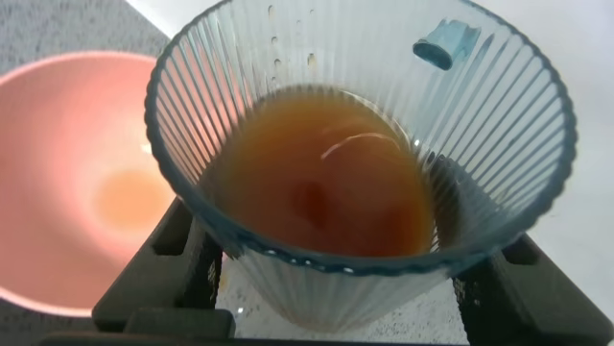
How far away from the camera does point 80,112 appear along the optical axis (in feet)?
0.651

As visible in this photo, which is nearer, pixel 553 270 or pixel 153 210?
pixel 553 270

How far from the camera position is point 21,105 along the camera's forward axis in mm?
167

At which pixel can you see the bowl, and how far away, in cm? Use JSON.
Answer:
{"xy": [66, 192], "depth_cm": 20.3}

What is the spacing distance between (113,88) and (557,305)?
238 millimetres

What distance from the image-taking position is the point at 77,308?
0.452ft

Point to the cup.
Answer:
(365,164)

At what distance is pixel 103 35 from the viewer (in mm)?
259

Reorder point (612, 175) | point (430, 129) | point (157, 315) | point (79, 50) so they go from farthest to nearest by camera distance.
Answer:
point (79, 50), point (612, 175), point (430, 129), point (157, 315)

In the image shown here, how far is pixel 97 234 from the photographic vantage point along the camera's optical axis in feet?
0.682

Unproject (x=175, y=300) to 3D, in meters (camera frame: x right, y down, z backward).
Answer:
(-0.028, 0.027, -0.067)

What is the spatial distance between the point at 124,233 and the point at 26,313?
67mm

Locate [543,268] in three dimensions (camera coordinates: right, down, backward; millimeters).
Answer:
(58, 22, -75)

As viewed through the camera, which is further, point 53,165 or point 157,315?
point 53,165

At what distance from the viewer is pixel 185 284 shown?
70 millimetres

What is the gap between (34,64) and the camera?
0.543 ft

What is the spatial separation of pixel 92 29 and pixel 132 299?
0.919ft

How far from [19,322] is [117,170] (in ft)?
0.347

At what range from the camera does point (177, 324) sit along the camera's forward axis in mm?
61
